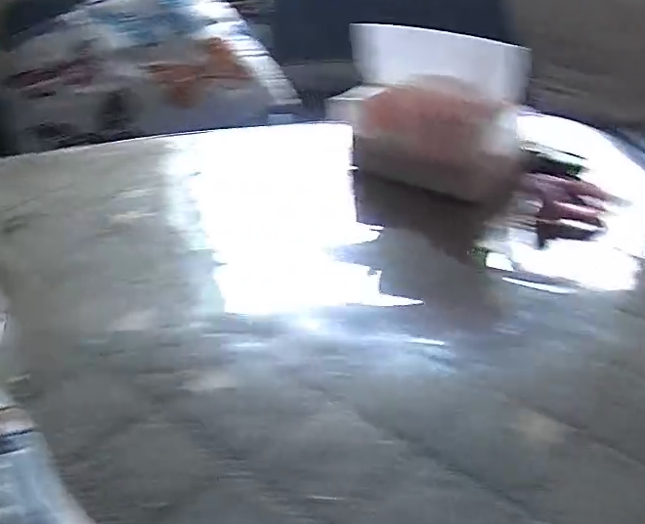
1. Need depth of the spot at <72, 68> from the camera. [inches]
About 61 in.
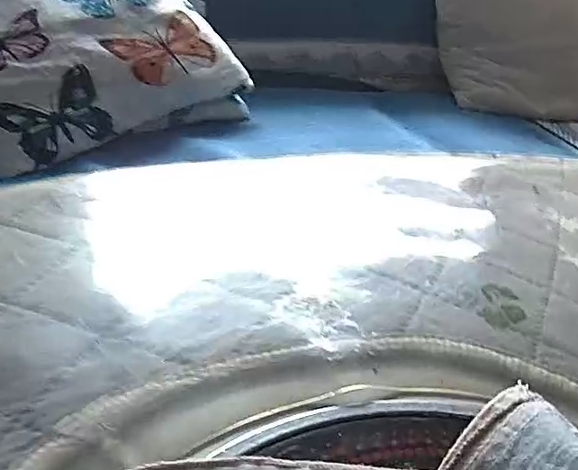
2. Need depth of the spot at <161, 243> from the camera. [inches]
About 13 in.
